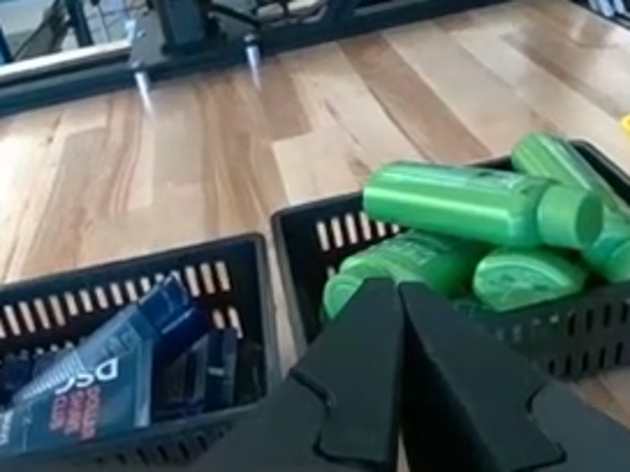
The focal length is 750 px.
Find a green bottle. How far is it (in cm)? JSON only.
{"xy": [482, 204], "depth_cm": 29.1}
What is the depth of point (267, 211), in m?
0.476
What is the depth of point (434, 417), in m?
0.081
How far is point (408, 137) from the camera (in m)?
0.537
